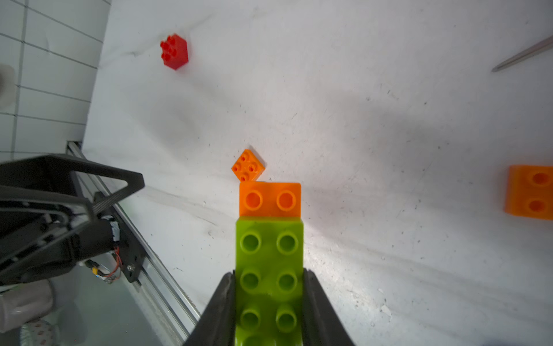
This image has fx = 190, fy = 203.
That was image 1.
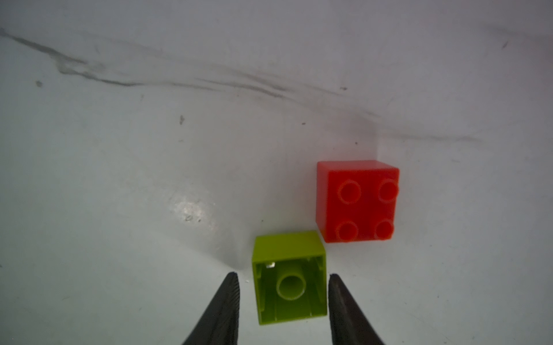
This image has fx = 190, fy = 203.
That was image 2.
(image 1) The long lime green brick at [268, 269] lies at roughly 0.08 m from the camera.
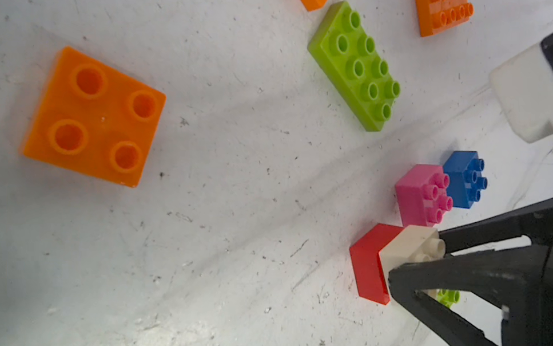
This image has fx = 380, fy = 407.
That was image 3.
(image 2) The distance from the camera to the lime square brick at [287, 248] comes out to 0.09 m.
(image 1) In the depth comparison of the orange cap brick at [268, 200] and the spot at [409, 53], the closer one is the orange cap brick at [268, 200].
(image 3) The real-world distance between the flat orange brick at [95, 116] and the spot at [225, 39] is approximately 0.06 m.
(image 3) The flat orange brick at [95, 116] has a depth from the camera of 0.12 m.
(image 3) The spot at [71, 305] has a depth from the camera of 0.13 m.
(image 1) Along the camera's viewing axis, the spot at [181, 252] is 0.30 m out.
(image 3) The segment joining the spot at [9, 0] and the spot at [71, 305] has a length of 0.09 m.
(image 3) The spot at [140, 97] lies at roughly 0.13 m from the camera.
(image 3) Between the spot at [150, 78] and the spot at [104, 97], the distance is 0.02 m.
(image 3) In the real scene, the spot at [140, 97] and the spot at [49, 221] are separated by 0.04 m, point to point.
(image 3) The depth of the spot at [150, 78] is 0.14 m.
